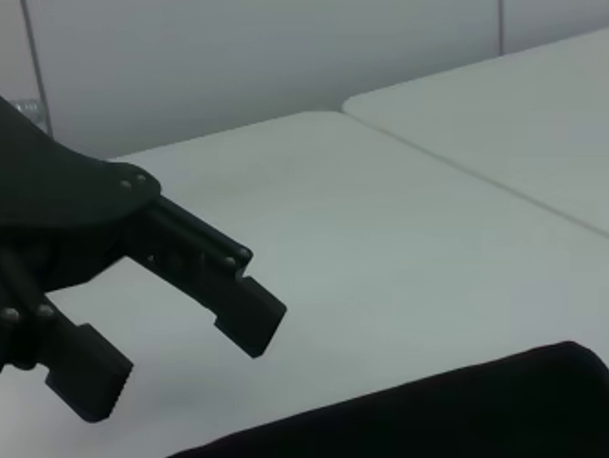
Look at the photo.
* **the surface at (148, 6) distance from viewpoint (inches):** 32.7
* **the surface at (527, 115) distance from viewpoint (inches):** 31.0
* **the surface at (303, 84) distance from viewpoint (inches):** 35.4
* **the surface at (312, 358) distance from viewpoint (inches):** 20.1
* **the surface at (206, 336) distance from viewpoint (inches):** 21.3
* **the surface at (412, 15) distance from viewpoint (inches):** 36.0
